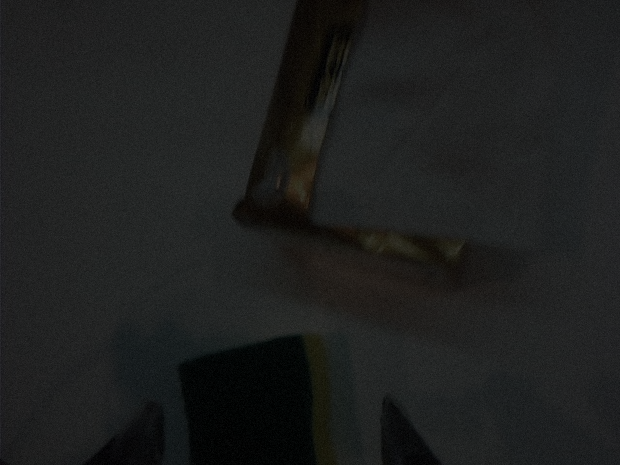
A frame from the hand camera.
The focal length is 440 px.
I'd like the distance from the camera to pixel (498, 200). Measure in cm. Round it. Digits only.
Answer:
16
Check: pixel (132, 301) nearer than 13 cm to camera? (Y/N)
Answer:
N
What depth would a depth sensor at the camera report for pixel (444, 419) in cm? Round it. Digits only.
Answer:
20
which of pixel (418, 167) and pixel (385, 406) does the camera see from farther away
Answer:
pixel (385, 406)
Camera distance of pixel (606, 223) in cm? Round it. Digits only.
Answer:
19
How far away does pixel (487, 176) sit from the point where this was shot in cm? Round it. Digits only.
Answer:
16
